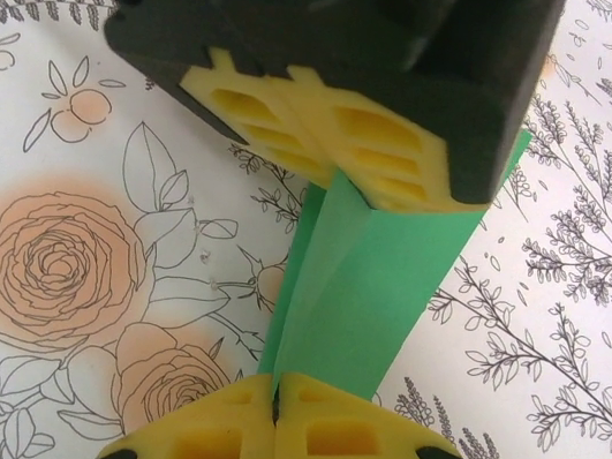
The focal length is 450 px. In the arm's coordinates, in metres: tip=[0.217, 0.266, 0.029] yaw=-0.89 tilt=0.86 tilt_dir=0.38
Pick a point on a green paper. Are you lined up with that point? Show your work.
Green paper: pixel (371, 268)
Going straight down, the gripper lands at: (249, 399)
Offset right in the picture ~ 0.031 m
Offset up in the picture ~ 0.034 m
Picture right, in the arm's axes = (cos(yaw), sin(yaw)) = (cos(-0.89), sin(-0.89)) = (0.629, -0.777)
Picture up, in the arm's axes = (-sin(yaw), cos(yaw)) = (0.777, 0.629)
Move = offset right * picture right + offset up * picture up = 0.031 * (0.629, -0.777) + 0.034 * (0.777, 0.629) = (0.046, -0.003) m
New position = tip + move = (0.217, 0.266) + (0.046, -0.003) = (0.263, 0.263) m
Length of the move = sqrt(0.046**2 + (-0.003)**2) = 0.046 m
Lined up (within 0.02 m)? 0.046 >= 0.02, so no
